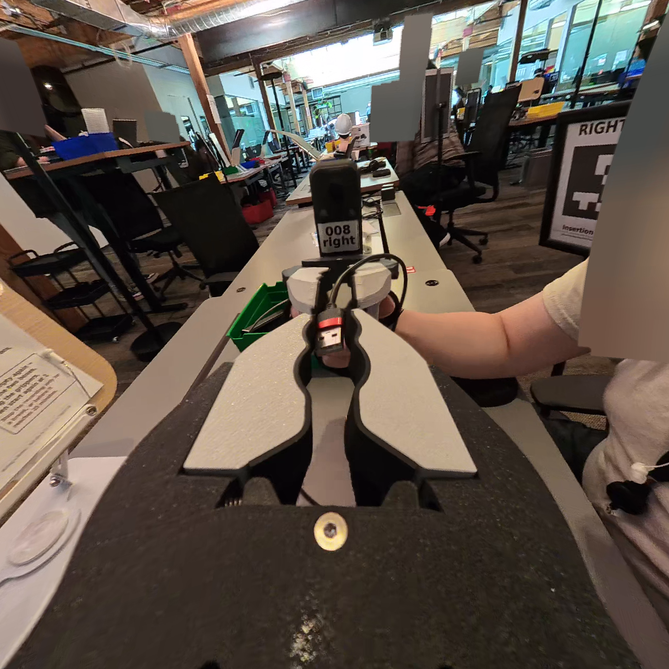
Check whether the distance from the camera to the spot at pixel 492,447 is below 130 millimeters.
Yes.
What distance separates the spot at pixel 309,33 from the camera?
Its depth is about 463.3 centimeters.
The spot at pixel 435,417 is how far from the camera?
Estimated at 7.6 centimeters.
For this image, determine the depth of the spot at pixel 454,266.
Close to 224.4 centimeters.
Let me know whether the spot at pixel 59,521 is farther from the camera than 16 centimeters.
Yes.
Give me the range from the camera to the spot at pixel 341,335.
12.7 centimeters from the camera.
